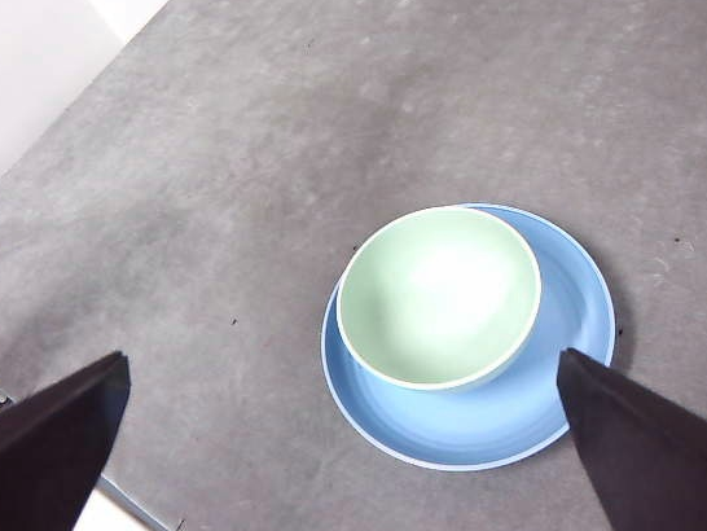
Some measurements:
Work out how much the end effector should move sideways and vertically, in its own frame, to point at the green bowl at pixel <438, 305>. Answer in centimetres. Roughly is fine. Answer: Right by 7 cm / down by 14 cm.
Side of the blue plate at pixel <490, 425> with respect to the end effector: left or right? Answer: Right.
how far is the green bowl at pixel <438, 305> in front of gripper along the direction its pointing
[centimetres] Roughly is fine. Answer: ~28 cm.
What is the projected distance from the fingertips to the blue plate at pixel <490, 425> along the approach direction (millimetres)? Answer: ~200 mm.
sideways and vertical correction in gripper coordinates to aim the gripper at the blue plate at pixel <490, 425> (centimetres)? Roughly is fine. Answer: Right by 9 cm / down by 18 cm.
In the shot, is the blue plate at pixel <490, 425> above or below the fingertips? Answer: Below.
